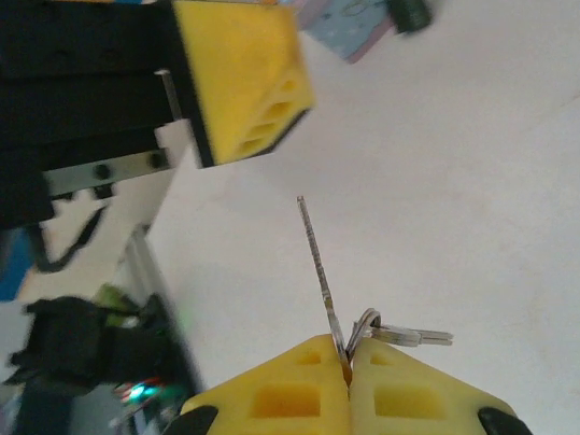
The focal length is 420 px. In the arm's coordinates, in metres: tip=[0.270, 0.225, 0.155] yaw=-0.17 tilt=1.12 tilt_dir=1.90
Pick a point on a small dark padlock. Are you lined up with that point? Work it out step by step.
Small dark padlock: at (409, 10)
Where the gripper would land if lowered vertically: (575, 386)
Gap right in the picture ~ -0.054 m
Gap up in the picture ~ 0.270 m
Picture right, in the arm's axes = (cos(yaw), sin(yaw)) = (cos(-0.17), sin(-0.17)) = (0.986, -0.169)
Picture up, in the arm's axes = (-sin(yaw), cos(yaw)) = (0.169, 0.986)
Move = gap right * picture right + gap up * picture up = -0.054 * (0.986, -0.169) + 0.270 * (0.169, 0.986) = (-0.008, 0.275) m
Goal = tip + move = (0.270, 0.225) + (-0.008, 0.275) = (0.262, 0.500) m
Distance to move = sqrt((-0.008)**2 + 0.275**2) = 0.275 m
Lined up (within 0.02 m)? 0.275 >= 0.02, so no
